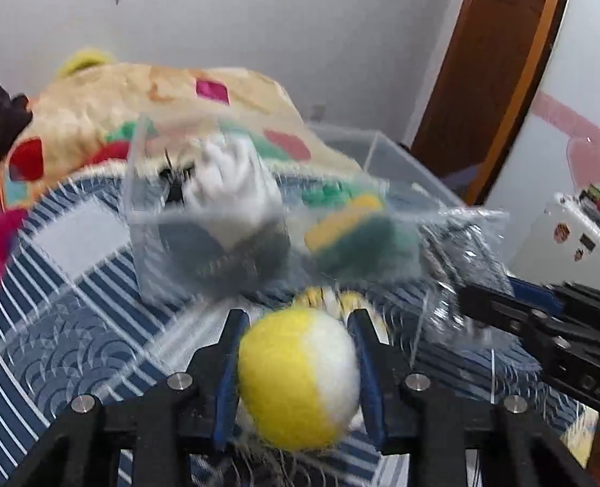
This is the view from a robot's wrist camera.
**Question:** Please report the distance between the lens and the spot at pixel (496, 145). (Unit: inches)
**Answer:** 45.1

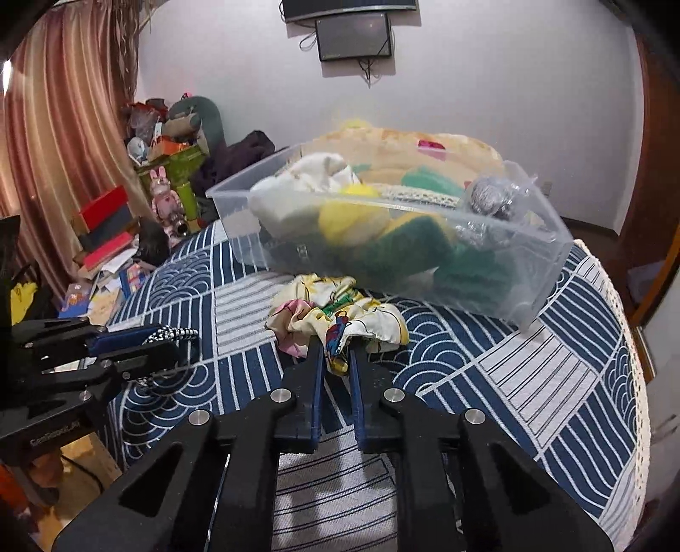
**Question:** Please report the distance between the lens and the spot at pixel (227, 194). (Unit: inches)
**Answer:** 6.8

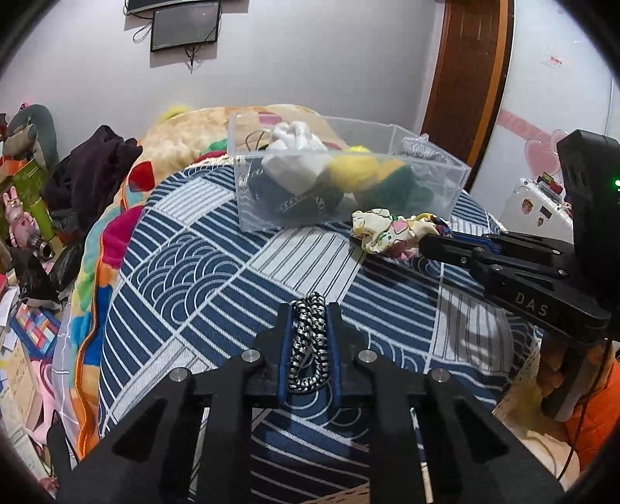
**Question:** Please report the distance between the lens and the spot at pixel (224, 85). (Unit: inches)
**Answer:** 44.5

